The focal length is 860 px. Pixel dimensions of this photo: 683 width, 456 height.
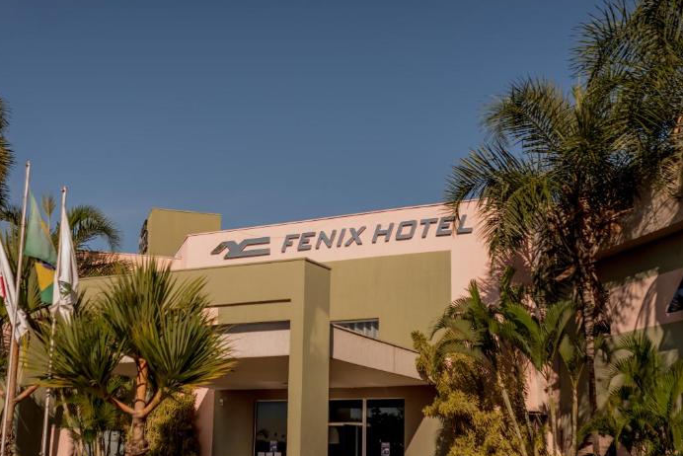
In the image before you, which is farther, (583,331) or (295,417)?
(583,331)

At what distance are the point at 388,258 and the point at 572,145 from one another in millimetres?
6740

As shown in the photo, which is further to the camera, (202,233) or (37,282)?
(202,233)

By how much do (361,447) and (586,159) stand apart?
9655 mm

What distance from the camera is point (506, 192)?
19804 millimetres

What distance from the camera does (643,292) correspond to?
19623mm

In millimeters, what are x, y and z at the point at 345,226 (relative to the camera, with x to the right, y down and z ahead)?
(123, -38, 24781)

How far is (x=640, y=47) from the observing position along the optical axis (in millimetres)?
15774

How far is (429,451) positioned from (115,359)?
9981 mm

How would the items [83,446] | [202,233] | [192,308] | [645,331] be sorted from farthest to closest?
[202,233], [83,446], [645,331], [192,308]

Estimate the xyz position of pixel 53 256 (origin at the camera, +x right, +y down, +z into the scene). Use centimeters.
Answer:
(-540, 53, 1596)

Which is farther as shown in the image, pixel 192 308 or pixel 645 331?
pixel 645 331

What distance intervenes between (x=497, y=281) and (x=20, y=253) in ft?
39.7

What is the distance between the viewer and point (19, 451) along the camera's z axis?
22.9m

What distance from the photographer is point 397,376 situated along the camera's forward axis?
20.7m

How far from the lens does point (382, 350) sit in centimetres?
1995

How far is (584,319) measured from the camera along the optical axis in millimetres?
19212

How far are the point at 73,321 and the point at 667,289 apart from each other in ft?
40.6

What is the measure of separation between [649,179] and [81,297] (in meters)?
12.1

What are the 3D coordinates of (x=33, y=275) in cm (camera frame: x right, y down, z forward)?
(-647, 100, 1780)

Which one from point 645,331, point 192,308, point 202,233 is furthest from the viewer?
point 202,233

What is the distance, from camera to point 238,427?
24.0 meters

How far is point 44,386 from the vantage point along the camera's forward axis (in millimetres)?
15045
